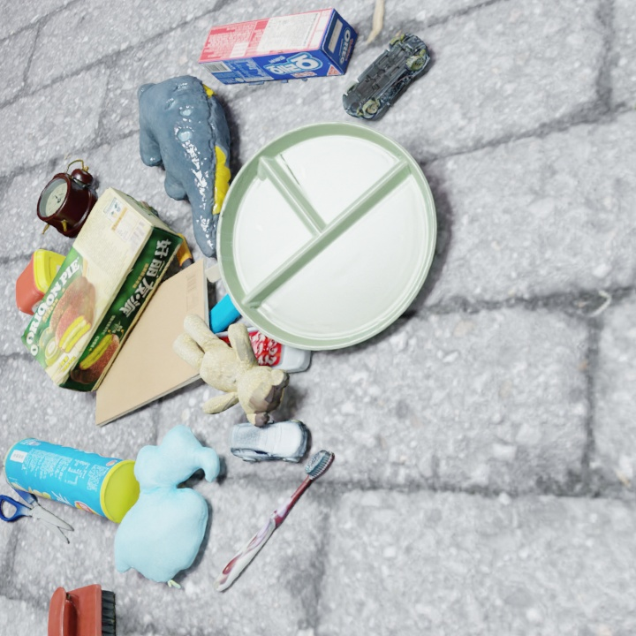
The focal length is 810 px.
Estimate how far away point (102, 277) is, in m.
0.997
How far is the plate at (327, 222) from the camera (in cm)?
81.3
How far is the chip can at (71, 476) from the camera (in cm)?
98.0
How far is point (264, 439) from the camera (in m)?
0.807
